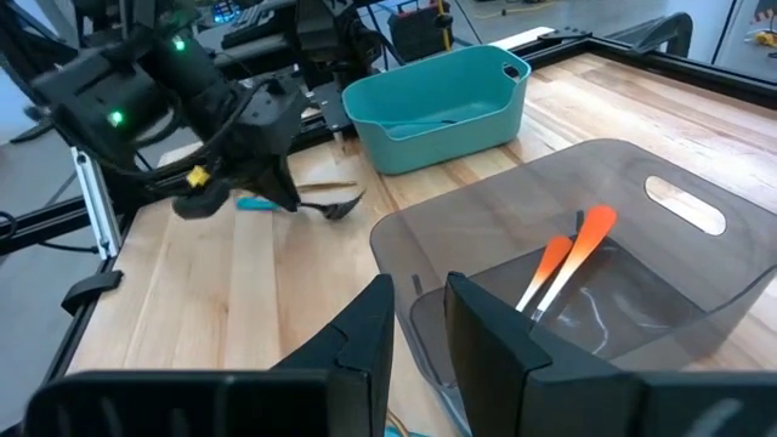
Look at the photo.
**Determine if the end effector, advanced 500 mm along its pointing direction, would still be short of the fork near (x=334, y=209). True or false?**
False.

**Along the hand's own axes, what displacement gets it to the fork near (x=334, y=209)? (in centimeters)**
6.6 cm to the left, 8.3 cm down, 30.7 cm forward.

